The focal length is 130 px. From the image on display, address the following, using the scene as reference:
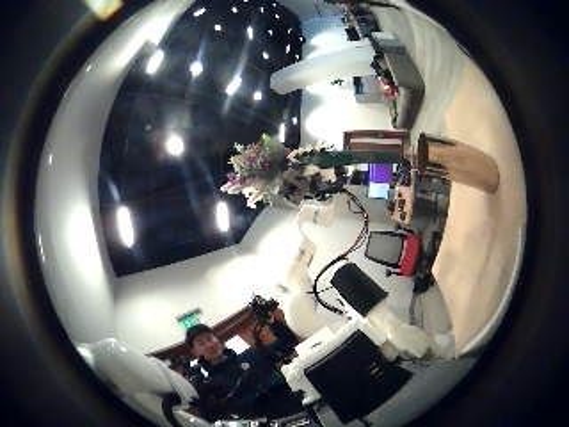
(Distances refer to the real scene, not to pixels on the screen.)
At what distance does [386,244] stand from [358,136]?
10.476 feet

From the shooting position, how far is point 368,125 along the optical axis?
283.7cm

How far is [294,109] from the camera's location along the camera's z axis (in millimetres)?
3819

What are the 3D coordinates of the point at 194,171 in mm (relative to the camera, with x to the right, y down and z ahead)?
(-1648, -744, 2276)

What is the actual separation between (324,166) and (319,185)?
0.049 m

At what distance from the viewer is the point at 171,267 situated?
2061mm

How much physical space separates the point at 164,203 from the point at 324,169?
2712 mm

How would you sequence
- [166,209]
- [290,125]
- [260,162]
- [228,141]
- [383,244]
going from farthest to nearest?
[290,125], [228,141], [166,209], [383,244], [260,162]

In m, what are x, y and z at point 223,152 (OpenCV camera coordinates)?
(-1.239, -1.264, 2.658)

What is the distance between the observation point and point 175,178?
2.004 metres

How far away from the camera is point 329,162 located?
29.4 cm

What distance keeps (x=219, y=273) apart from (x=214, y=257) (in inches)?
22.71

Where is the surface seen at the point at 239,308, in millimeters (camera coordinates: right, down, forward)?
(-627, 1506, 1723)

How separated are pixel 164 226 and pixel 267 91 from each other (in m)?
4.225

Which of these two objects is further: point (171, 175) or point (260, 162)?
point (171, 175)

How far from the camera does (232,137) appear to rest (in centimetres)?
272.1

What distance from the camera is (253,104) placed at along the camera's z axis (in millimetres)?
2842

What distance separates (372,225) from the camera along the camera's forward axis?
2.001 metres

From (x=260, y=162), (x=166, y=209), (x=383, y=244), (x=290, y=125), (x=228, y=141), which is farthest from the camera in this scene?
(x=290, y=125)

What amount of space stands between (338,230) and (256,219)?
7.629ft

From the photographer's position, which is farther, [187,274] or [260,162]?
[187,274]

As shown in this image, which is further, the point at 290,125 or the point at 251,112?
the point at 290,125

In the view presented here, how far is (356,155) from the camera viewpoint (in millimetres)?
260
